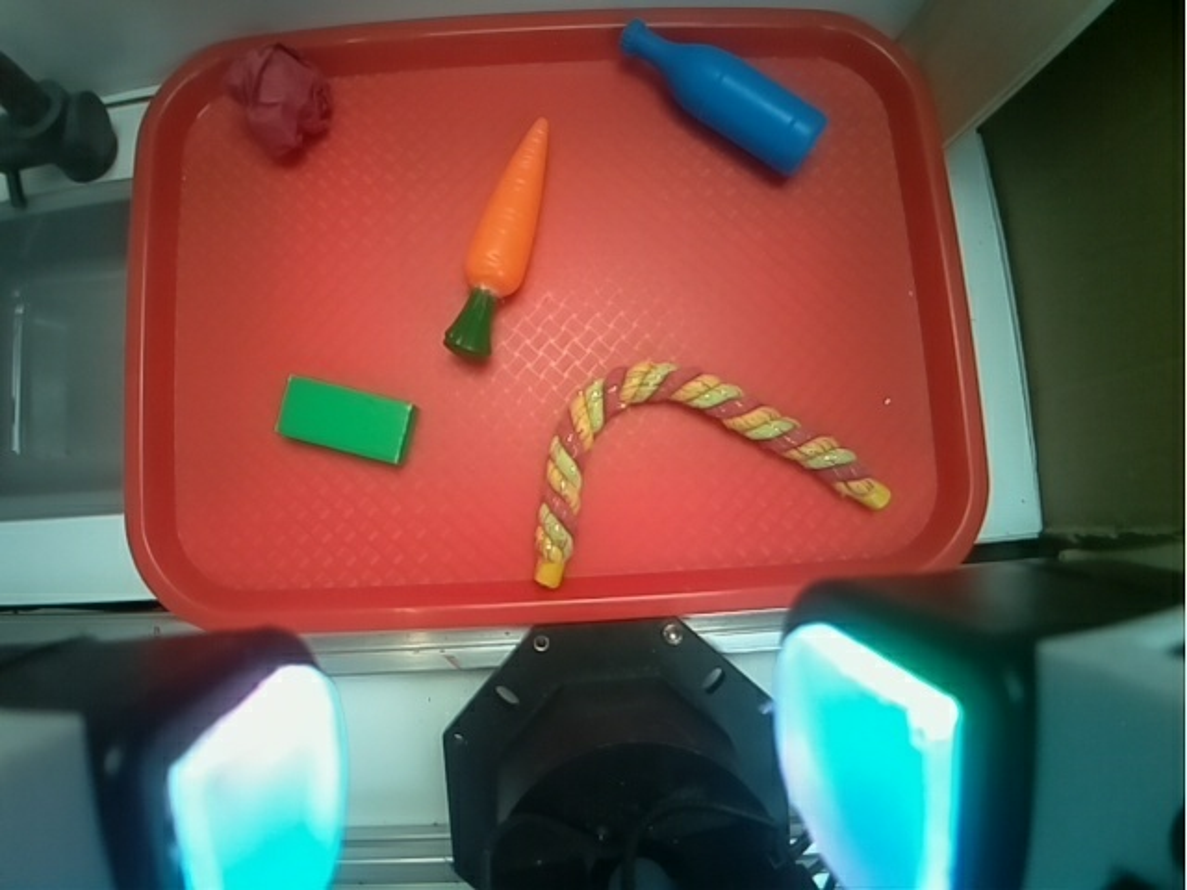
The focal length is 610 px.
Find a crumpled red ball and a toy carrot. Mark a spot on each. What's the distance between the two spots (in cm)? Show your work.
Crumpled red ball: at (279, 99), depth: about 28.7 cm
Toy carrot: at (503, 230), depth: about 29.1 cm
Gap across the image: about 12.9 cm
Depth gap = 29.1 - 28.7 = 0.4 cm
Straight-line distance = sqrt(gap across the image^2 + depth gap^2) = sqrt(12.9^2 + 0.4^2) = 12.9 cm
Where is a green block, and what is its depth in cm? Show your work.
Pixel: (345, 419)
Edge pixels: (283, 405), (411, 436)
Span in pixels = sqrt((411 - 283)^2 + (436 - 405)^2) = 132 px
Actual span: about 6.4 cm
Depth = focal length * actual span / span in pixels = 610 * 6.4 / 132 = 29.6 cm
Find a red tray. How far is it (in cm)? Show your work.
Pixel: (184, 555)
Edge pixels: (127, 339), (962, 297)
Span in pixels = sqrt((962 - 127)^2 + (339 - 297)^2) = 836 px
Actual span: about 40.7 cm
Depth = focal length * actual span / span in pixels = 610 * 40.7 / 836 = 29.7 cm
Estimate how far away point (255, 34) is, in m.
0.297
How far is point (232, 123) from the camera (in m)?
0.308
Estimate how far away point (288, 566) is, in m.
0.290
